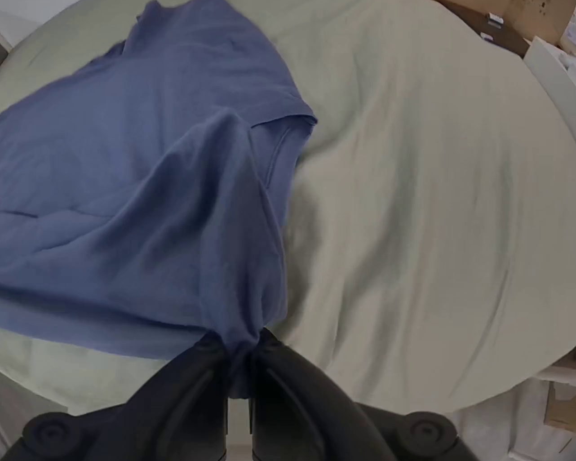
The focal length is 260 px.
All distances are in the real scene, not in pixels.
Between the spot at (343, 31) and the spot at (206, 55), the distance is 16.1 cm.
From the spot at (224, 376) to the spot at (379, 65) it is 28.0 cm.
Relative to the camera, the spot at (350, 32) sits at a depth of 23.7 cm.
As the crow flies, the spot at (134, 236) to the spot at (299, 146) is 12.8 cm.
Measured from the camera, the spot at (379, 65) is 21.6 cm away.
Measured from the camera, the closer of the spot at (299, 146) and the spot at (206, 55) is the spot at (299, 146).
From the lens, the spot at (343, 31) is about 23.7 cm away.
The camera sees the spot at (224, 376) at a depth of 8.0 cm.
